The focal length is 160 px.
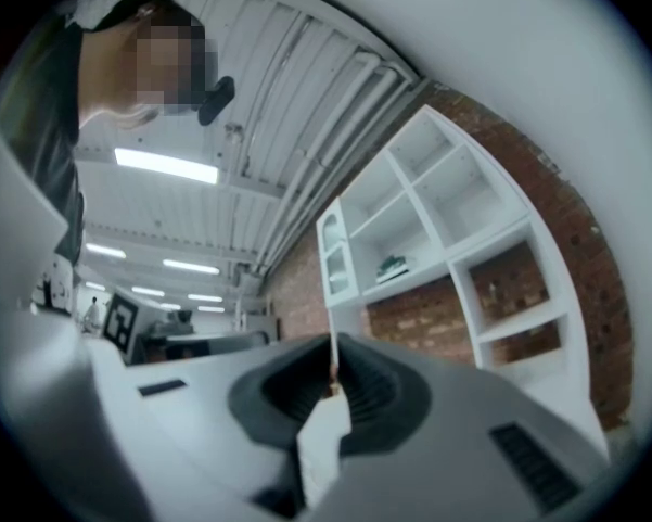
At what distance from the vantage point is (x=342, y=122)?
3.612 ft

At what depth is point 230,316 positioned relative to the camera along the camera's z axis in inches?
217.06

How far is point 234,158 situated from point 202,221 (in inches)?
56.56

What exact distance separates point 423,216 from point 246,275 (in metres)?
3.814

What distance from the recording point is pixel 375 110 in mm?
977

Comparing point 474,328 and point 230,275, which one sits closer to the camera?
point 474,328

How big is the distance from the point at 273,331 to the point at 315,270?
1549 millimetres

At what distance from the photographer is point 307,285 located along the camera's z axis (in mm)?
1982

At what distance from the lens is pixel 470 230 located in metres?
0.549

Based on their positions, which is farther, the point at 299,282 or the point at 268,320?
the point at 268,320

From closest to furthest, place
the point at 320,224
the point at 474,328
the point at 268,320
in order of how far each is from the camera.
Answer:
the point at 474,328 < the point at 320,224 < the point at 268,320

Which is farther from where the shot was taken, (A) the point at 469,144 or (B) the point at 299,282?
(B) the point at 299,282

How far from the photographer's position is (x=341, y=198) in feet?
3.312

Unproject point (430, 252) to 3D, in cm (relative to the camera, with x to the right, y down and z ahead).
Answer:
(50.6, -3.9, 71.1)

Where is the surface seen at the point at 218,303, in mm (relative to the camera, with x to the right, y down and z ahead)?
(-3807, 1520, 5178)

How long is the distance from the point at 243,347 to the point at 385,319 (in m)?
0.983

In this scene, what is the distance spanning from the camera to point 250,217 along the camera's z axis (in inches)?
98.00

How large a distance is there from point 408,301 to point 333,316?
1.445ft

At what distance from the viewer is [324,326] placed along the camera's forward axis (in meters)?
1.548

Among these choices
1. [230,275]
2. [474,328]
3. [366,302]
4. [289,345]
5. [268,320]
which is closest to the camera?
[289,345]

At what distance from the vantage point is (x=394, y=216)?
2.403 ft

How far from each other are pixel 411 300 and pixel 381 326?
0.279m

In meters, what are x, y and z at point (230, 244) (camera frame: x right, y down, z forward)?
(-1.958, -0.321, 3.089)
